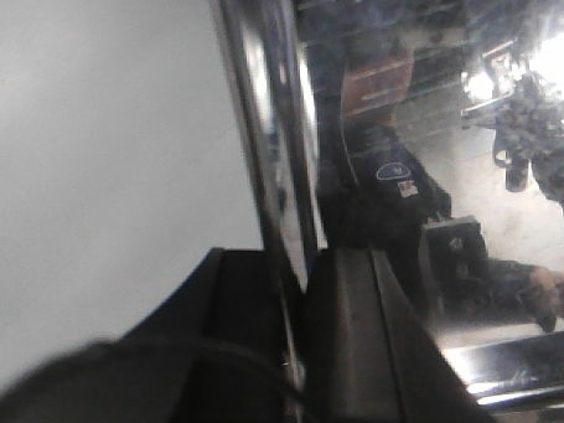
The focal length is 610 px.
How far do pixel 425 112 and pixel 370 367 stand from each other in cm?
8.6

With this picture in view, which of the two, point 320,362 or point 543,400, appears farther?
point 543,400

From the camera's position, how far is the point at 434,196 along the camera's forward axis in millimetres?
161

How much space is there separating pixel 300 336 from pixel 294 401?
23 mm

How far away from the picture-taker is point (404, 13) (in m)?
0.139

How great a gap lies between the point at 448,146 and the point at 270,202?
2.49 inches

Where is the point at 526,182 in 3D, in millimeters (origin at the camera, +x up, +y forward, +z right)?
(7, 159, 63)

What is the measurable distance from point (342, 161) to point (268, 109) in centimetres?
2.5

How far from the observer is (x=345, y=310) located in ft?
0.309

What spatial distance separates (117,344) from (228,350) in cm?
1.5

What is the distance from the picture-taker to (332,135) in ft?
0.502

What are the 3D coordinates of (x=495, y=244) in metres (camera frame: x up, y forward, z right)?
(-0.009, 0.167, 0.058)

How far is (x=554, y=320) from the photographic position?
17.9cm

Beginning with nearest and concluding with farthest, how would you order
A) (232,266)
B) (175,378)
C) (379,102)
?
(175,378)
(232,266)
(379,102)

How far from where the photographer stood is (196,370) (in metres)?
0.077

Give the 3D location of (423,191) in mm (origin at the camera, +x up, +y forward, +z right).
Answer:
(5, 161, 37)

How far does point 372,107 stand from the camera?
5.90 inches

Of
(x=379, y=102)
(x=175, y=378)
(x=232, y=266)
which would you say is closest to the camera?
(x=175, y=378)

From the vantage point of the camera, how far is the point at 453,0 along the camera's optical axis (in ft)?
0.455

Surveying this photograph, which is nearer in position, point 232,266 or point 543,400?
point 232,266

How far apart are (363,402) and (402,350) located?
0.013m

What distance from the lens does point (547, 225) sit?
165 mm

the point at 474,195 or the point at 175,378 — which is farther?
the point at 474,195
